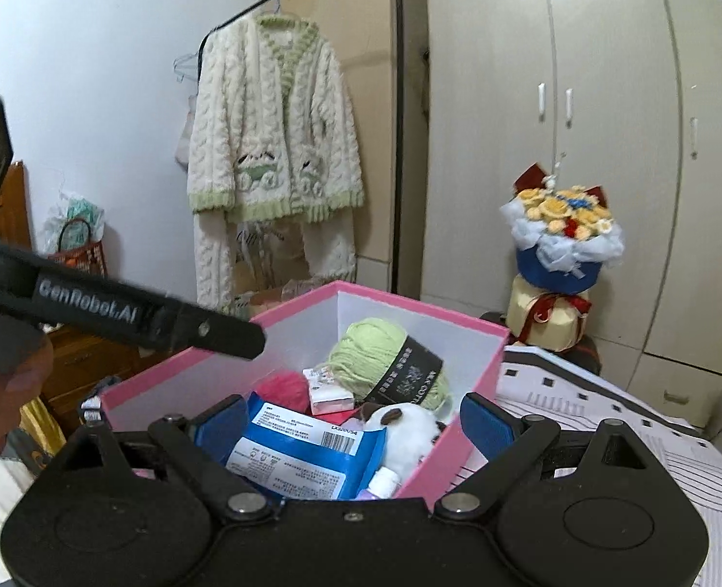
camera distance point (164, 41) minus point (633, 497):
104.2 centimetres
point (438, 424)/point (643, 360) closer to camera:
point (438, 424)
lens-to-point (546, 279) distance:
68.0 centimetres
d(point (633, 497), point (438, 424)):
22.7 centimetres
d(point (643, 360), point (164, 41)):
208.0 centimetres
